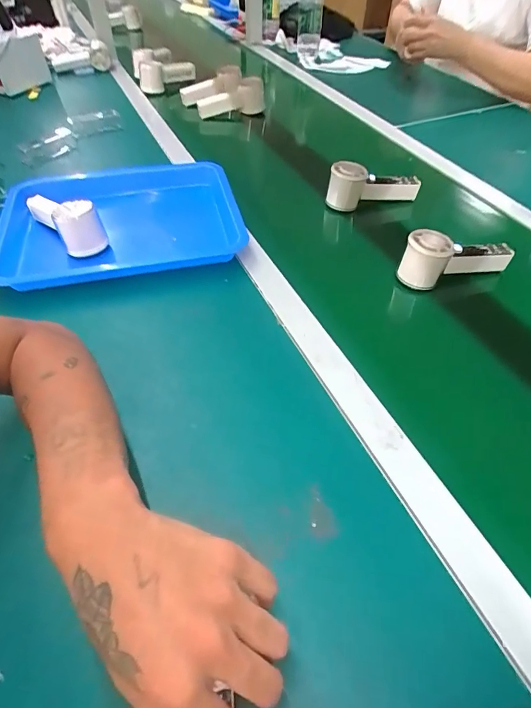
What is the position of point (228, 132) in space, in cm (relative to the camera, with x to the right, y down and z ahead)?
(-9.1, -54.6, 102.0)

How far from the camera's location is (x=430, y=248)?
51.1 centimetres

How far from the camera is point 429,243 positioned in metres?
0.519

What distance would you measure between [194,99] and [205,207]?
43.5 centimetres

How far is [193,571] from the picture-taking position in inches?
8.90

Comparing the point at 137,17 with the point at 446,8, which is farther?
the point at 137,17

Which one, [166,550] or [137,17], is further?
[137,17]

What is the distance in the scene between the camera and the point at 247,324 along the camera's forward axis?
19.98 inches

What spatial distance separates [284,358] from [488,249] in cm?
32.5

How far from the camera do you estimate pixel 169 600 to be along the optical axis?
0.706ft

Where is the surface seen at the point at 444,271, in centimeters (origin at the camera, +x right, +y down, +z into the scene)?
(23.5, -10.8, 54.1)

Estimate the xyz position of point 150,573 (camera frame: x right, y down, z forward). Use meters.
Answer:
(-0.061, 0.117, 0.220)

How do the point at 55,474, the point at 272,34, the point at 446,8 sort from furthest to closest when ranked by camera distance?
the point at 272,34, the point at 446,8, the point at 55,474

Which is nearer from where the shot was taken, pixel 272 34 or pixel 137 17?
pixel 272 34

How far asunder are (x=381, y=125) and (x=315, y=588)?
1.001 meters

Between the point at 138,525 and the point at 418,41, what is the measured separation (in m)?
1.244

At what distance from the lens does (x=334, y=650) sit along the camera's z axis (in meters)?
0.295

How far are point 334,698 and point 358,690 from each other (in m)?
0.017

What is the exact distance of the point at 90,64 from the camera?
1.229m

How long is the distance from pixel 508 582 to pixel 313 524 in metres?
0.156

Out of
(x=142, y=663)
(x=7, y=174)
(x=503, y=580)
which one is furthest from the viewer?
(x=7, y=174)

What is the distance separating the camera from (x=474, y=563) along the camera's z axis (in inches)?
12.84

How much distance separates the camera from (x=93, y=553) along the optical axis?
22.2 centimetres
